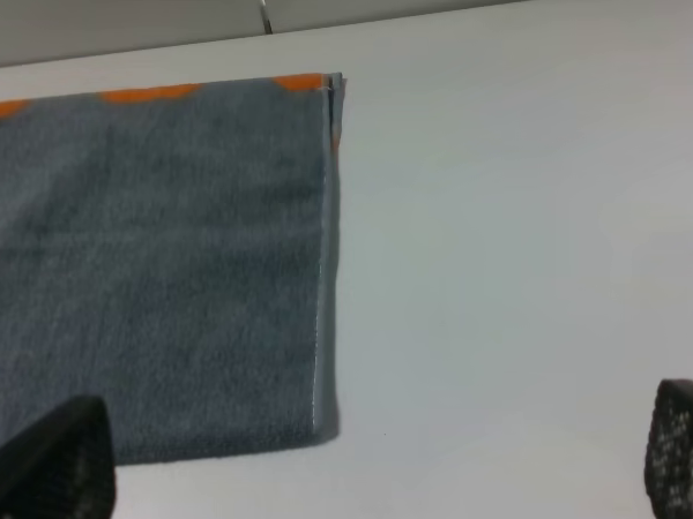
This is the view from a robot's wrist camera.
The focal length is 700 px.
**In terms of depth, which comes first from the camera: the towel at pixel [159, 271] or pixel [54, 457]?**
pixel [54, 457]

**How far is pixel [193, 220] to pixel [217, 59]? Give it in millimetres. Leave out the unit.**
192

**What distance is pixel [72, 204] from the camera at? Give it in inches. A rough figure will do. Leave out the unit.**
20

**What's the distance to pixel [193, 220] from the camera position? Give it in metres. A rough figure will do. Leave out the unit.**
0.49

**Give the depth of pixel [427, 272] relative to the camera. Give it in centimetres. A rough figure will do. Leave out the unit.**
45

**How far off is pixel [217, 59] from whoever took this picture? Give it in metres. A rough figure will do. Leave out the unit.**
0.62

